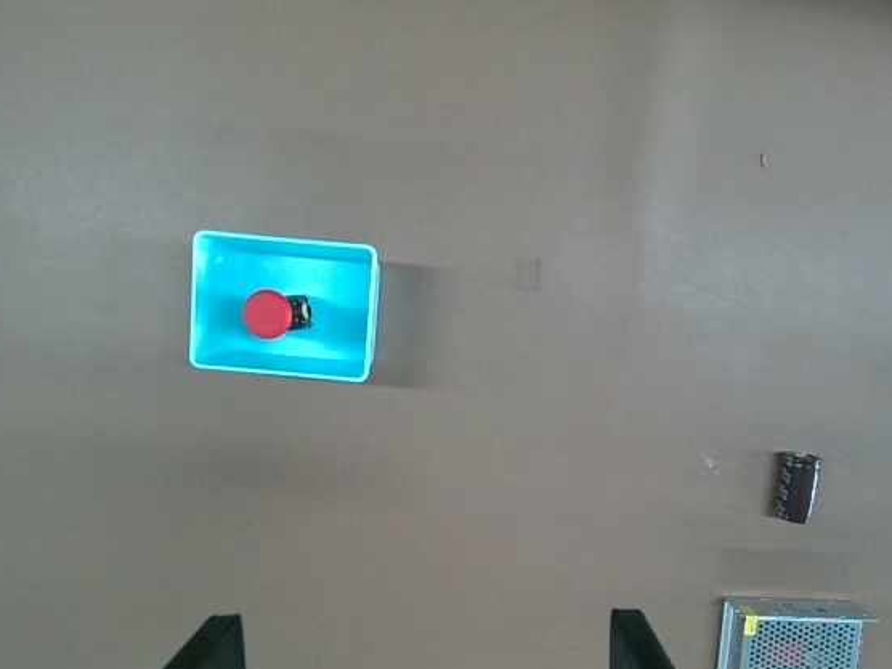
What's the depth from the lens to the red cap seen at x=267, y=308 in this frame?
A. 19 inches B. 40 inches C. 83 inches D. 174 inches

A. 19 inches

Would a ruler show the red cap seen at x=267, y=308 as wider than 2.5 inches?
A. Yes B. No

B. No

